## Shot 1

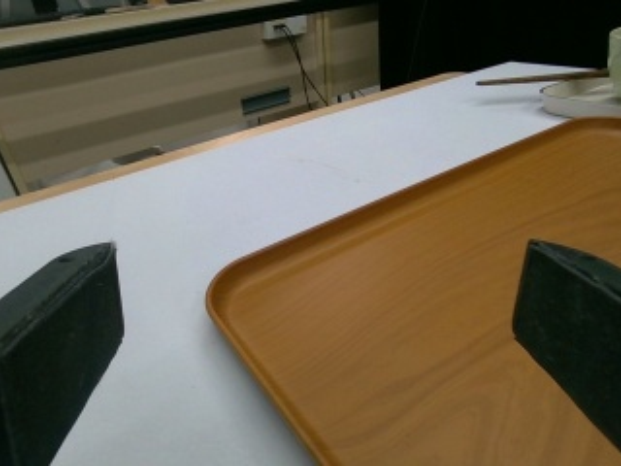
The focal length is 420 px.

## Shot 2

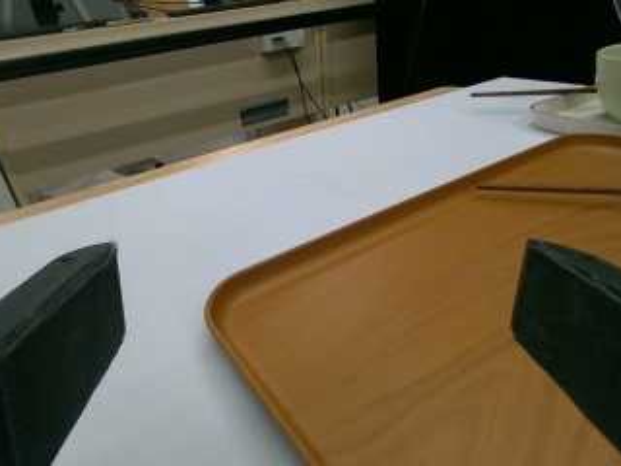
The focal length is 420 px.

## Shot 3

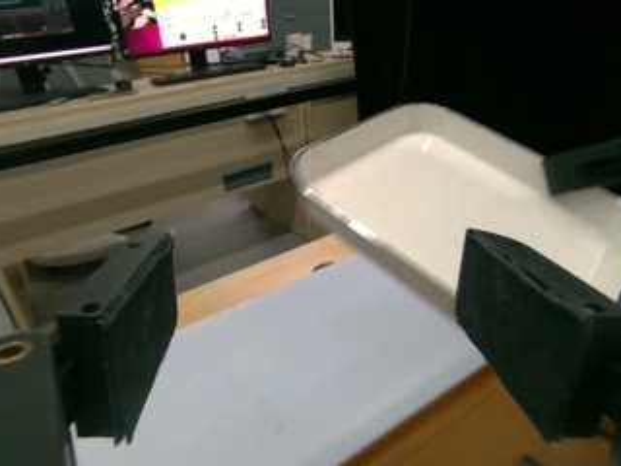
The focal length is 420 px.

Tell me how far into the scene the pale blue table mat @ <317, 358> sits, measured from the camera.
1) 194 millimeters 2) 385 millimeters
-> 2
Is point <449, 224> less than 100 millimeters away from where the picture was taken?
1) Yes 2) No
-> 2
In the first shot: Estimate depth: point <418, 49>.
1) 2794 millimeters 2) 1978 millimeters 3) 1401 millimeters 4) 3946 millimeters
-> 3
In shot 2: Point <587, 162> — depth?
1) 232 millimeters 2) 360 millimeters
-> 2
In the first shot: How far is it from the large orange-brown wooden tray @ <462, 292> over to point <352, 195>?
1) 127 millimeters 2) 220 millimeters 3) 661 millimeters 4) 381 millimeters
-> 1
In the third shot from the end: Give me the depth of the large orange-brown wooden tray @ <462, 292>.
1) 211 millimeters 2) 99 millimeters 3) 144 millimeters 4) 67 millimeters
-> 1
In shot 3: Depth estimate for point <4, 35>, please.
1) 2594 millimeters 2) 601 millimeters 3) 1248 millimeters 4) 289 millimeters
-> 3
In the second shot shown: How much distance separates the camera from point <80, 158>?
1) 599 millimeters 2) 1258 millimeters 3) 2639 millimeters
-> 2
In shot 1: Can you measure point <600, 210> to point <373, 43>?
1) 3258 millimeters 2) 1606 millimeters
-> 2
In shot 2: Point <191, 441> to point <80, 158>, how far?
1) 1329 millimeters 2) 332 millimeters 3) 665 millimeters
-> 1
